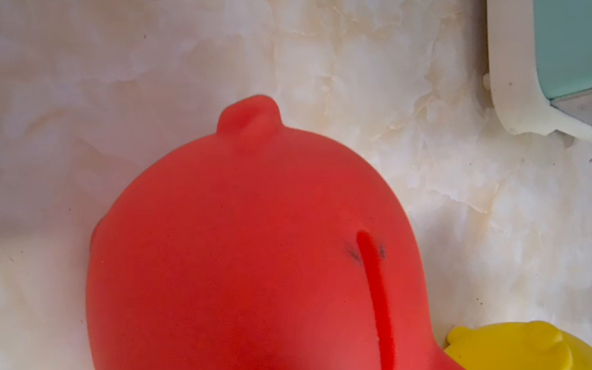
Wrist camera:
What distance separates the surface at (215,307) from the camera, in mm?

89 mm

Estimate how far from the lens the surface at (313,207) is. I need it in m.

0.098 m

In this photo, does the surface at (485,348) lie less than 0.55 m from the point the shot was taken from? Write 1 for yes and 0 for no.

1

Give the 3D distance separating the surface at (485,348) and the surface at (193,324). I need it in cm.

20.3 cm

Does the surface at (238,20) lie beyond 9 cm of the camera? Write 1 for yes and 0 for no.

1

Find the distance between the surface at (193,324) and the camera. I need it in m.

0.090 m

